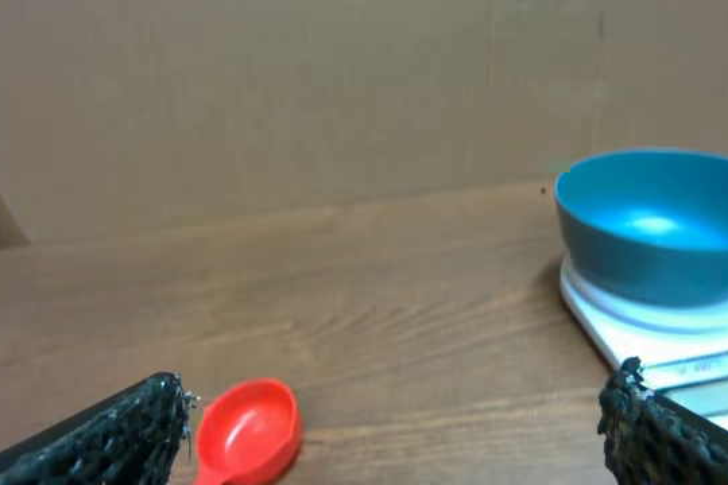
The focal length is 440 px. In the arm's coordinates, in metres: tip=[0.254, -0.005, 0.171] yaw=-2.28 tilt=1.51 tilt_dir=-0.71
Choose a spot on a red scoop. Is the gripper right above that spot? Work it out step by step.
Red scoop: at (247, 430)
Where the gripper would land: below the image
Offset right in the image ≈ -0.117 m
Offset up in the image ≈ 0.124 m
Image right, in the arm's axes = (cos(yaw), sin(yaw)) = (cos(-2.28), sin(-2.28)) = (-0.651, -0.759)
Image up, in the arm's axes = (-sin(yaw), cos(yaw)) = (0.759, -0.651)
Move = offset right · image right + offset up · image up = -0.117 · (-0.651, -0.759) + 0.124 · (0.759, -0.651) = (0.170, 0.008) m
Goal = tip + move = (0.254, -0.005) + (0.170, 0.008) = (0.424, 0.003) m
Length of the move = √(0.170² + 0.008²) = 0.170 m
Lined up (within 0.02 m)? 0.170 ≥ 0.02, so no
